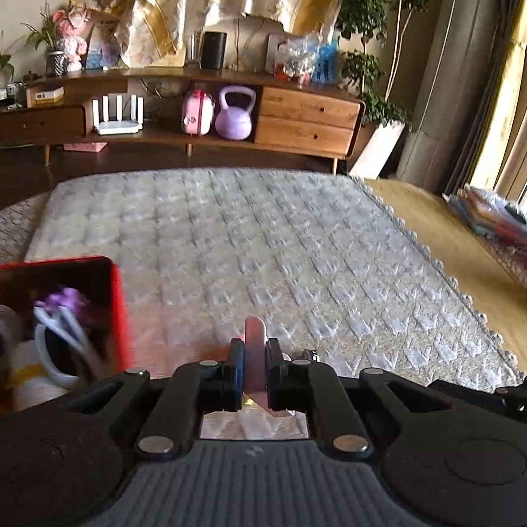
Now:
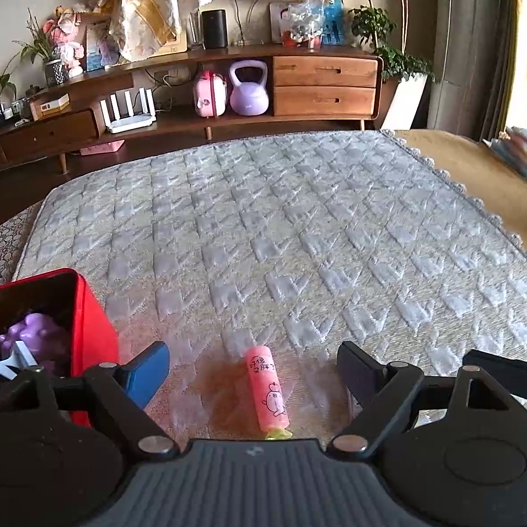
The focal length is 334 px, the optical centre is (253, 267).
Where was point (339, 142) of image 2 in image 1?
[314, 183]
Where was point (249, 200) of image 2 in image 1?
[236, 223]
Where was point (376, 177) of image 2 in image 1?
[342, 218]
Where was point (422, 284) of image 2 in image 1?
[368, 307]
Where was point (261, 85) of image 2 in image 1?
[247, 112]
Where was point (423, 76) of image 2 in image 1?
[401, 125]
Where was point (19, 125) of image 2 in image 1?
[12, 108]
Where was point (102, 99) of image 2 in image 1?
[95, 99]
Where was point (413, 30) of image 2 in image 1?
[400, 80]
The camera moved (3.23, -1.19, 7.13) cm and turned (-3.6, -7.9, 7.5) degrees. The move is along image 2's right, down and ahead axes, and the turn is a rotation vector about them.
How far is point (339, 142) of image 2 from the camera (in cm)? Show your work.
In image 1: (314, 183)
Lens distortion: too large to triangulate
Estimated depth: about 44.8 cm
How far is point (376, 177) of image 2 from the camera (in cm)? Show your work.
In image 1: (342, 218)
Lens distortion: too large to triangulate
Estimated depth: about 37.6 cm
